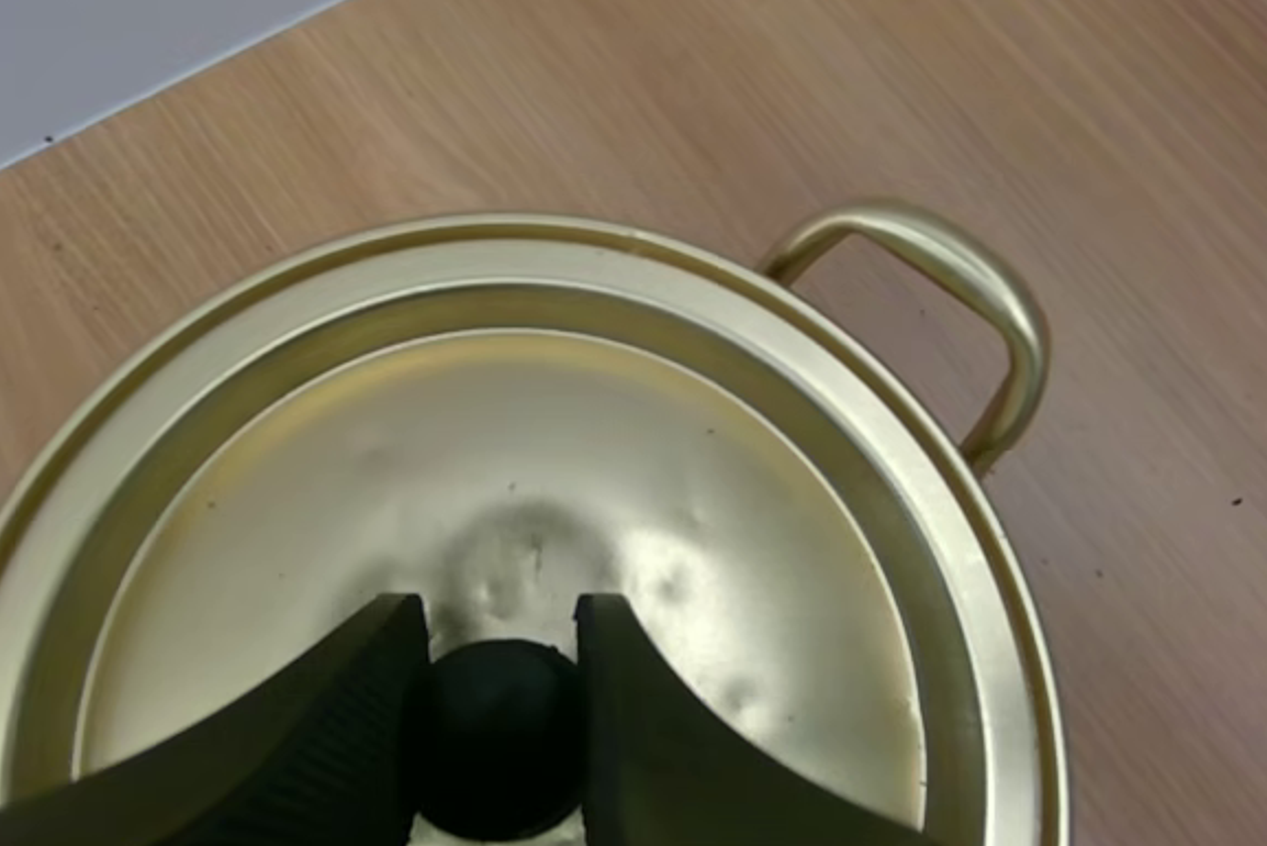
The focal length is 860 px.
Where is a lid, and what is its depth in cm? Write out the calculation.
Position in the image: (501, 416)
Edge pixels: (10, 505), (1029, 600)
Size in pixels = √((1029 - 10)² + (600 - 505)²) = 1023 px
True size ≈ 17.2 cm
Distance from the camera = focal length × true size / size in pixels = 860 × 17.2 / 1023 = 14.5 cm
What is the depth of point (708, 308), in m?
0.157
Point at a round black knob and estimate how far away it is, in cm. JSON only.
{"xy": [497, 721], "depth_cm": 11.0}
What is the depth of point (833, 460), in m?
0.153
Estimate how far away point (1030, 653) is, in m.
0.140
